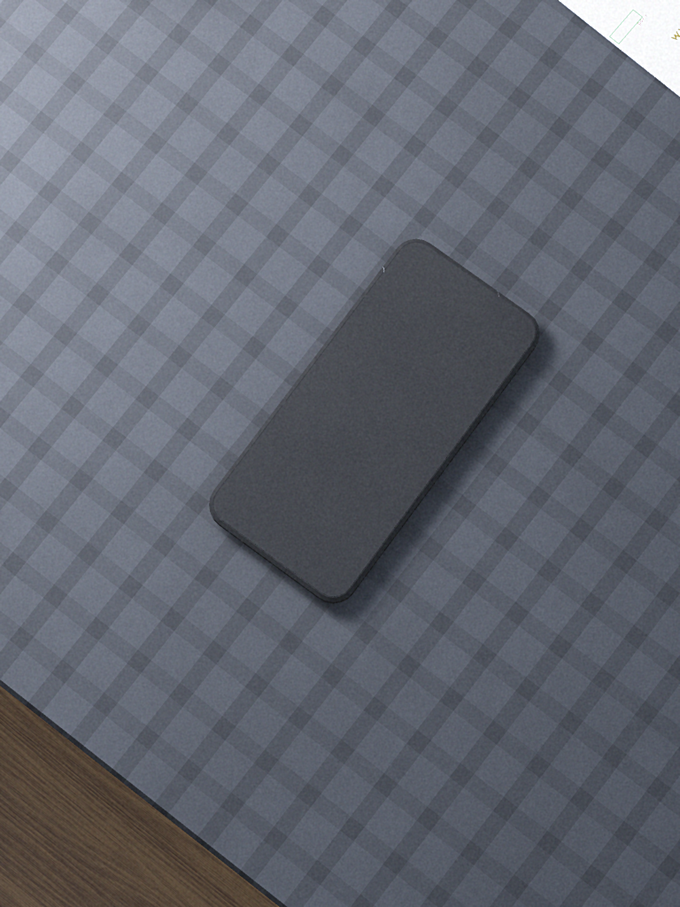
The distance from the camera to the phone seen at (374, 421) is 104.2 cm.
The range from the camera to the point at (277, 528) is 103.4 cm.
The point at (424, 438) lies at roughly 104.0 cm from the camera.
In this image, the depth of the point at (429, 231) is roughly 106.4 cm.
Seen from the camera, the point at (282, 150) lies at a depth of 107.2 cm.
